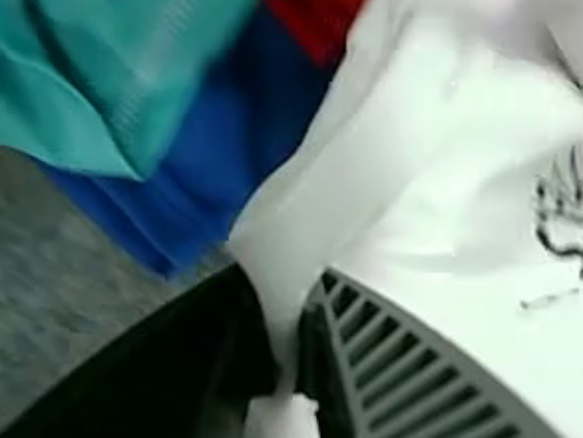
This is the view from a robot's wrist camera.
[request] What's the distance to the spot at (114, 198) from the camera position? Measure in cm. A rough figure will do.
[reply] 25 cm
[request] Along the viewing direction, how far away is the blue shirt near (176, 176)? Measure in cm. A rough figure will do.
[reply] 26 cm
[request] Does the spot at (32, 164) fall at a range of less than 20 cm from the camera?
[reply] no
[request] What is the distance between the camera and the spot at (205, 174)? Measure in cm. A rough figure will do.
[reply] 26 cm
